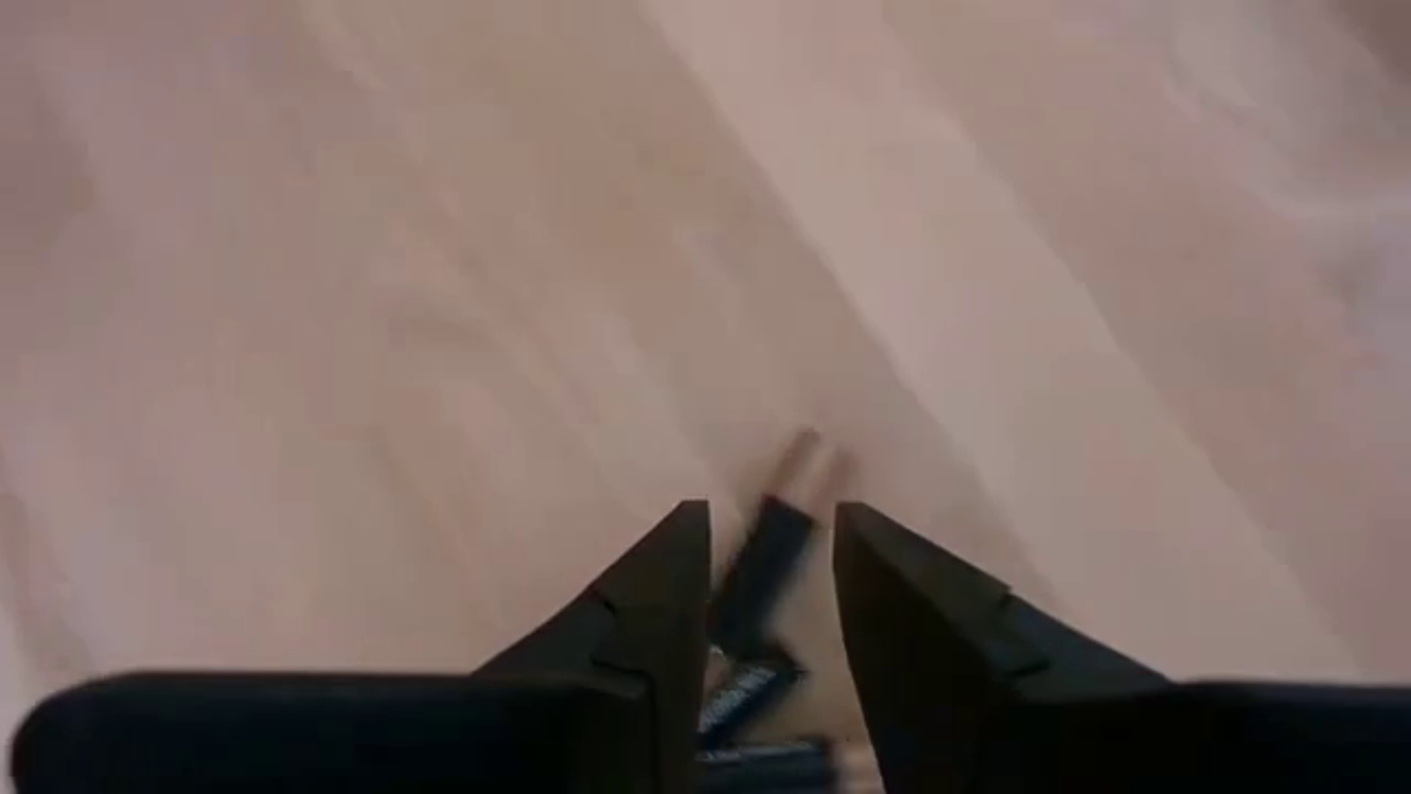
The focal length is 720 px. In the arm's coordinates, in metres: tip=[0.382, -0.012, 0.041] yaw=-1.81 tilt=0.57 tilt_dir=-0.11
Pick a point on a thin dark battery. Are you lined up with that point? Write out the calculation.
Thin dark battery: at (768, 561)
Spot straight below the gripper: (777, 529)
Error right in the image ≈ -0.002 m
Error up in the image ≈ -0.006 m
Image right, in the arm's axes = (cos(yaw), sin(yaw)) = (cos(-1.81), sin(-1.81)) = (-0.237, -0.972)
Image up, in the arm's axes = (-sin(yaw), cos(yaw)) = (0.972, -0.237)
Move = error right × image right + error up × image up = -0.002 × (-0.237, -0.972) + (-0.006) × (0.972, -0.237) = (-0.005, 0.003) m
Goal = tip + move = (0.382, -0.012) + (-0.005, 0.003) = (0.377, -0.009) m
Length of the move = √((-0.005)² + 0.003²) = 0.006 m
Lined up (within 0.02 m)? 0.006 < 0.02, so yes
